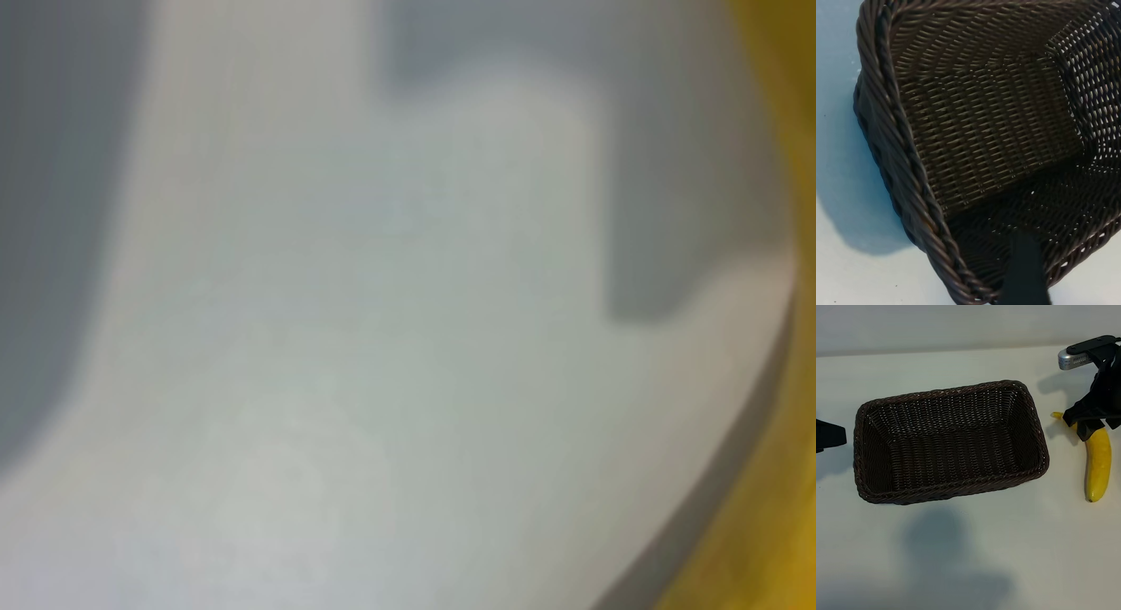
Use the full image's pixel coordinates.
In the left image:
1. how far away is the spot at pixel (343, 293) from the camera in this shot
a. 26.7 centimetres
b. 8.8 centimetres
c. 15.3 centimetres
c
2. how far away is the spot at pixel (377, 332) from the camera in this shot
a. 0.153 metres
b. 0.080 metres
a
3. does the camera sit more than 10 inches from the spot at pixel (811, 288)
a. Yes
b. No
b
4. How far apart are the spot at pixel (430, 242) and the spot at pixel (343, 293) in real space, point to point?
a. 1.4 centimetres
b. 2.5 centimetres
a
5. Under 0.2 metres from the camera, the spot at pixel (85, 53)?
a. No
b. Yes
b
